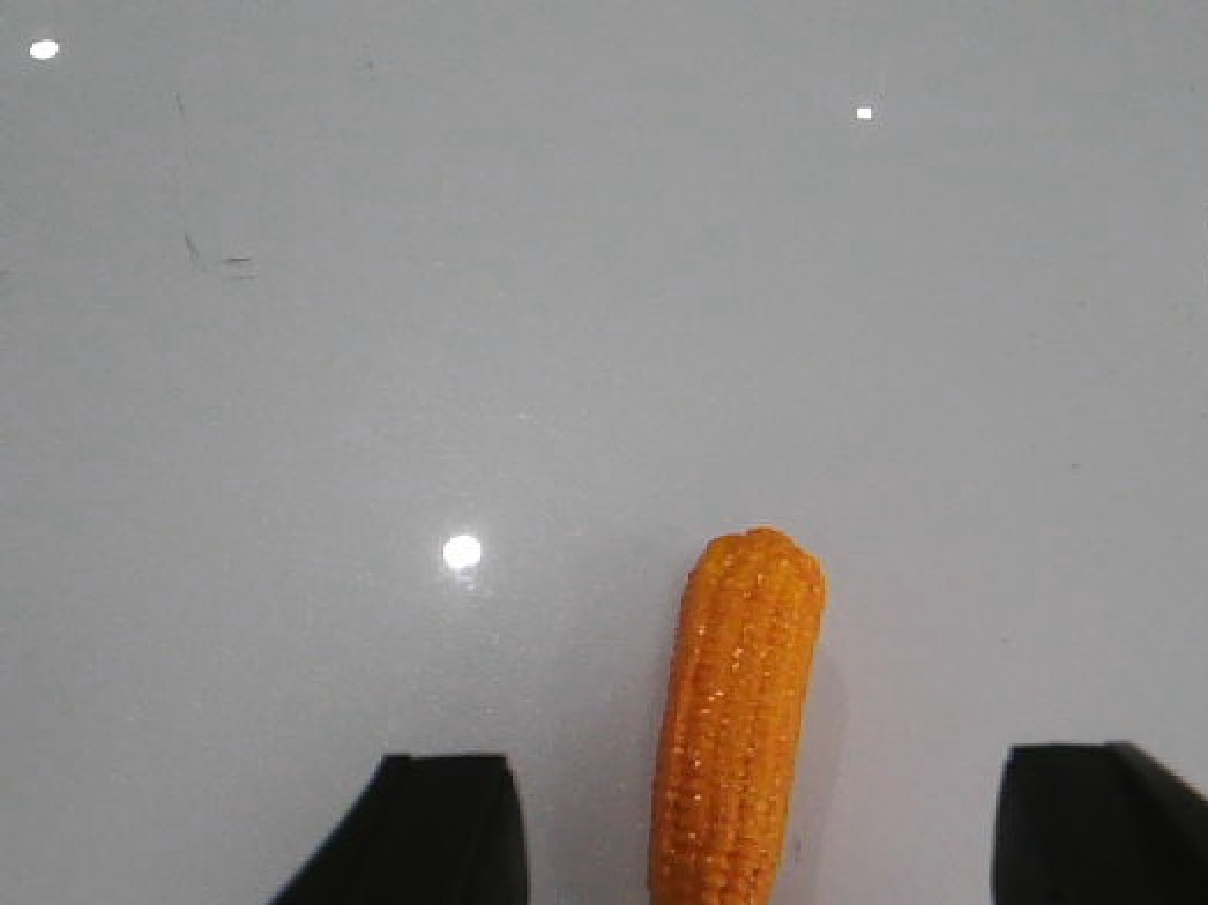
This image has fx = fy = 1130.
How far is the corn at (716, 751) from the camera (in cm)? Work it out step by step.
Actual size ≈ 4.0 cm
Opposite edges: (661, 742), (796, 764)
Size in pixels = √((796 - 661)² + (764 - 742)²) = 137 px
Depth = focal length · actual size / size in pixels = 1130 · 4.0 / 137 = 33.0 cm
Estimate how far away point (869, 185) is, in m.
0.522
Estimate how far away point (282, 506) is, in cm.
41.3
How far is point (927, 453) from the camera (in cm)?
44.0
